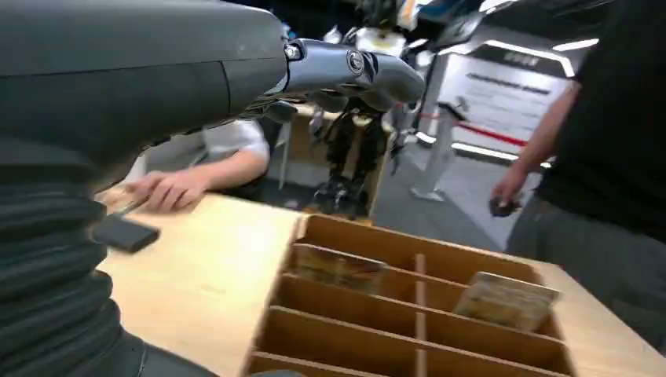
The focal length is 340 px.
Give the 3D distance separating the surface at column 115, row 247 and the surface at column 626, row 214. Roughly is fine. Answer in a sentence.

I get 0.71 m.

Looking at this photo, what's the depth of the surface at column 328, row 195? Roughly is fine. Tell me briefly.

Around 2.00 m.

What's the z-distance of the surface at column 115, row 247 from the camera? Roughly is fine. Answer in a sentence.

Its depth is about 0.39 m.

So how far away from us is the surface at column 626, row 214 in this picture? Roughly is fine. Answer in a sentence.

It's 0.51 m away.

